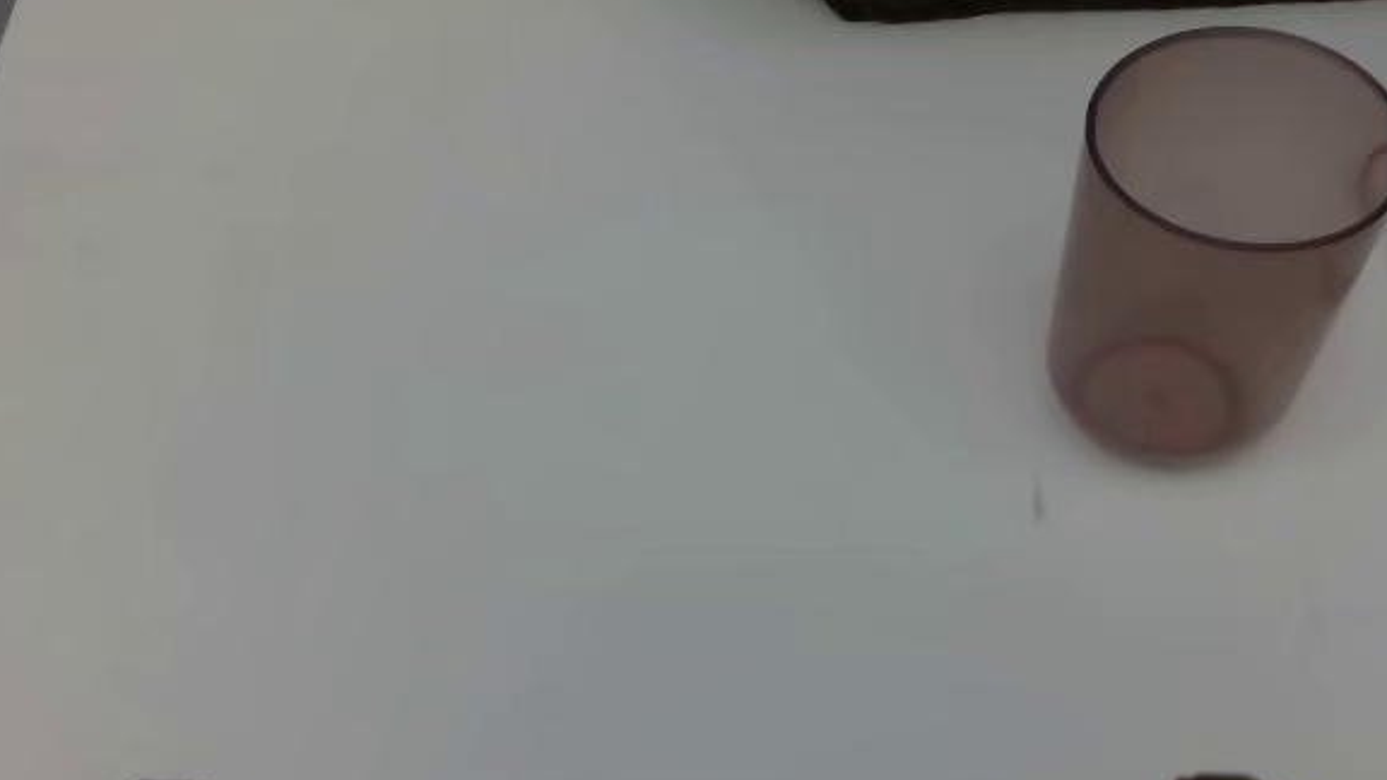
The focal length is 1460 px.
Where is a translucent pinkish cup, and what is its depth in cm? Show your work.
Location: (1243, 167)
Endpoints: (1094, 436), (1302, 39)
Apparent size = √((1302 − 1094)² + (436 − 39)²) = 448 px
Physical size ≈ 10.7 cm
Distance from the camera = focal length × physical size / apparent size = 1460 × 10.7 / 448 = 34.9 cm
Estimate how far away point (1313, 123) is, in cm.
35.1
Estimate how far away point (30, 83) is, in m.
0.506
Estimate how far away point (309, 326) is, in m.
0.440
